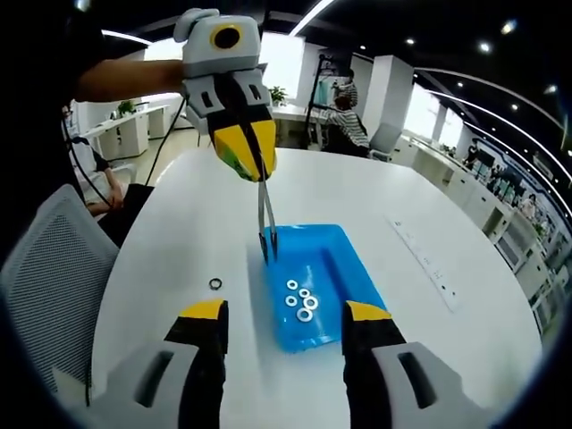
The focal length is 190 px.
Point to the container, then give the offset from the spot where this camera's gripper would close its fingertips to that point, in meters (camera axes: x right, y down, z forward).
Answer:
(335, 259), offset (0.072, 0.003, 0.161)

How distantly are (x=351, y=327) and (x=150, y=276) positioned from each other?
0.27 meters

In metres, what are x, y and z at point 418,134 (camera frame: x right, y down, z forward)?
(3.598, -2.303, 3.867)

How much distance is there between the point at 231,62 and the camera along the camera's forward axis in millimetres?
129

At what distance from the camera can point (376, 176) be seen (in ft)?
2.16

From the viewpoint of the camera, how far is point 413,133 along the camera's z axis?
383.1cm

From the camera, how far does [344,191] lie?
1.651 ft

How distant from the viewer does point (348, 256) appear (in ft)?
0.85

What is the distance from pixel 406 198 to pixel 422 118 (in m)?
5.17

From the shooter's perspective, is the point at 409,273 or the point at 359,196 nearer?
the point at 409,273

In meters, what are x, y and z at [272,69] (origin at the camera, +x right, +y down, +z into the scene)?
(-0.322, -3.179, 3.087)

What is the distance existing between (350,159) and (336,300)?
2.255 feet

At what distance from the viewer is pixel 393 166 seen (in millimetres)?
848

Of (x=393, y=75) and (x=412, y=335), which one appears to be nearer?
(x=412, y=335)

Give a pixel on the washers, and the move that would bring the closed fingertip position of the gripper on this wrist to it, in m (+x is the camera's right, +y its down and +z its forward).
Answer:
[304, 293], offset (0.019, 0.040, 0.116)

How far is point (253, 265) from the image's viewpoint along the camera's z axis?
0.27 meters

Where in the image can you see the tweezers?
(263, 217)

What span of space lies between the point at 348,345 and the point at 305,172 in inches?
20.99

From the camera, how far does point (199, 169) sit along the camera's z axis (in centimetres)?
49.6

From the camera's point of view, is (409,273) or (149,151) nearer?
(409,273)
